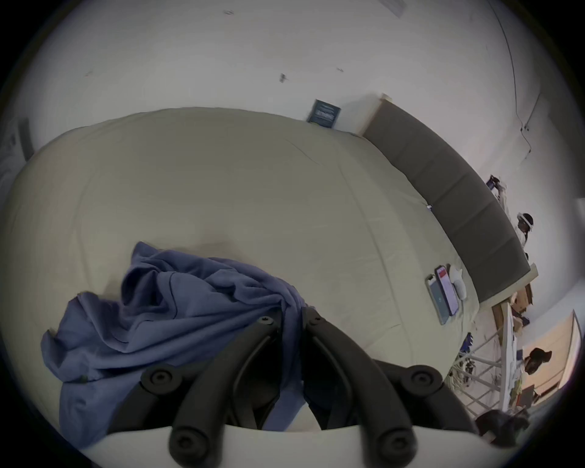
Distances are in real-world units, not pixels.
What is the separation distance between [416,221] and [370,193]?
204 mm

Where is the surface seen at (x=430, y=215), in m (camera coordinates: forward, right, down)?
(0.563, 0.563, -0.079)

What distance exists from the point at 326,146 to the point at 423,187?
1.497 ft

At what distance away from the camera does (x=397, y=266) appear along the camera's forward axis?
0.342 meters

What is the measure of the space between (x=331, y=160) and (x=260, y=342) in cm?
53.0

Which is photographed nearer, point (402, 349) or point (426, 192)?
point (402, 349)

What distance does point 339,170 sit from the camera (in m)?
0.478

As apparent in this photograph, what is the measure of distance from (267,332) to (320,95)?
1.040m

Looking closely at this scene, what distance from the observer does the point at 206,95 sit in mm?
547

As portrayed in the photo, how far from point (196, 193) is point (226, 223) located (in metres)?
0.083

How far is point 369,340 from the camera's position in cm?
22.3

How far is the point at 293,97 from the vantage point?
70.9cm

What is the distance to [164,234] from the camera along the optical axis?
0.201m

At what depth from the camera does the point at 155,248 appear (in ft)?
0.609

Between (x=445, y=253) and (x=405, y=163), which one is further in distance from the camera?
(x=405, y=163)

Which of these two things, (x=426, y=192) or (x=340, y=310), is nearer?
(x=340, y=310)

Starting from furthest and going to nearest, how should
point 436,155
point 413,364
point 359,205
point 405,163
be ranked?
point 405,163
point 436,155
point 359,205
point 413,364

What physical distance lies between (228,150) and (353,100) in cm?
88.9

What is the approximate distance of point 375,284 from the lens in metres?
0.291

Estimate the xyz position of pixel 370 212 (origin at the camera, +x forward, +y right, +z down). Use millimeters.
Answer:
(409, 197, -55)

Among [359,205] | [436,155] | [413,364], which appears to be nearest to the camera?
[413,364]

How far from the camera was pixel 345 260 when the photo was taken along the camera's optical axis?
29.4 cm

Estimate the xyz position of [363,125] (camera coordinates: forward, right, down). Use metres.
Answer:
(0.847, 0.422, -0.651)
